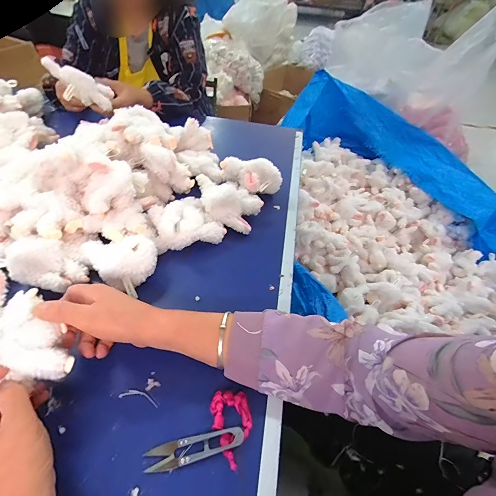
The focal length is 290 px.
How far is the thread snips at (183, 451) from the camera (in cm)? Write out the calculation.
Edges: (143, 469), (243, 436)
Real size ≈ 11.2 cm
Size in the image = √((243 − 143)² + (469 − 436)²) = 105 px
Depth = focal length × real size ÷ size in the image = 290 × 11.2 ÷ 105 = 30.9 cm
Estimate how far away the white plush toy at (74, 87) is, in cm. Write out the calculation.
Edges: (40, 63), (114, 95)
Real size ≈ 17.3 cm
Size in the image = √((114 − 40)² + (95 − 63)²) = 81 px
Depth = focal length × real size ÷ size in the image = 290 × 17.3 ÷ 81 = 61.9 cm
